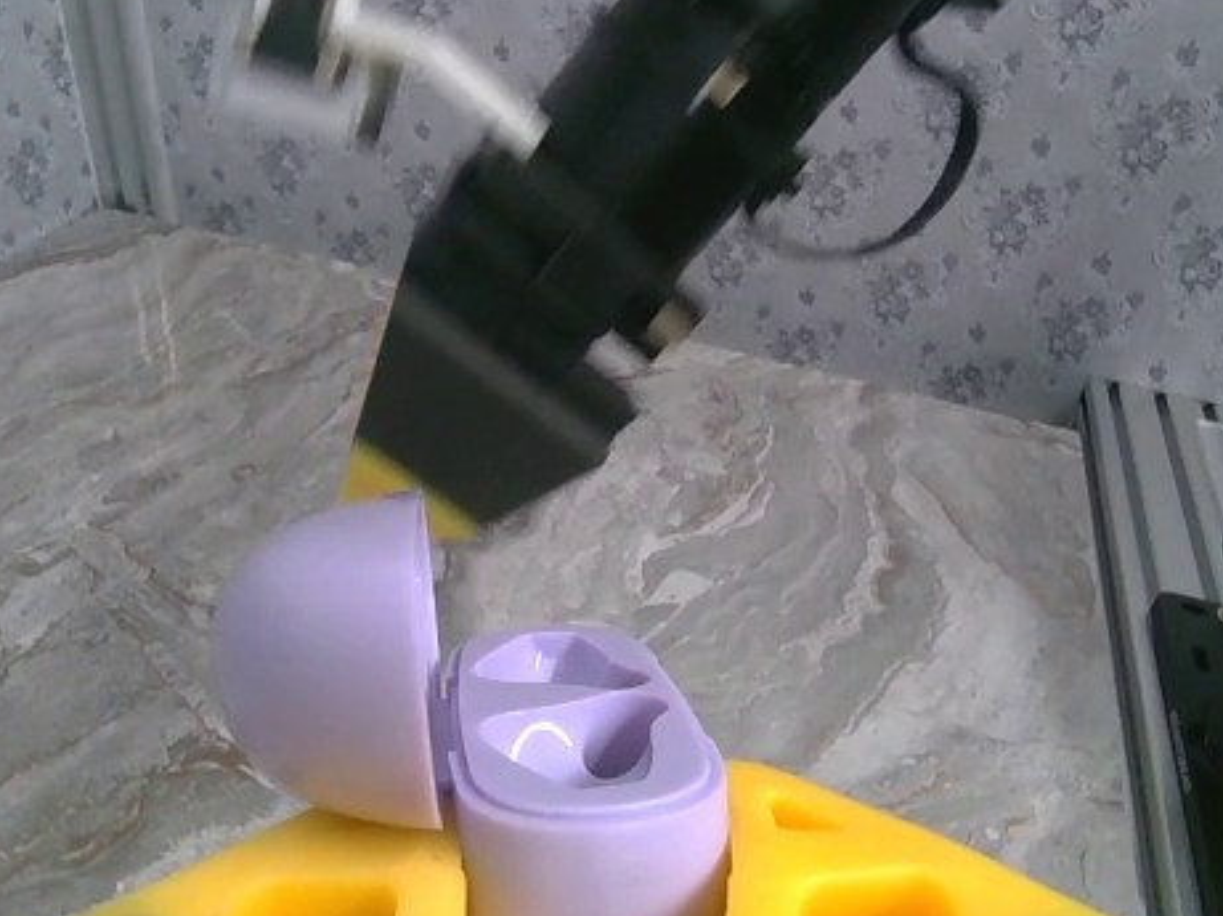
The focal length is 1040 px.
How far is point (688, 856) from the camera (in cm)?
7.0
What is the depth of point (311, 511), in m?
0.530
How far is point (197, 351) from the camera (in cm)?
64.2
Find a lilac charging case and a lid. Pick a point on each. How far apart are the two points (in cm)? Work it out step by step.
Lilac charging case: at (587, 850), depth ≈ 6.7 cm
Lid: at (330, 657), depth ≈ 7.1 cm
Gap across the image ≈ 2.1 cm
Depth gap = 7.1 - 6.7 = 0.4 cm
Straight-line distance = √(gap across the image² + depth gap²) = √(2.1² + 0.4²) = 2.1 cm
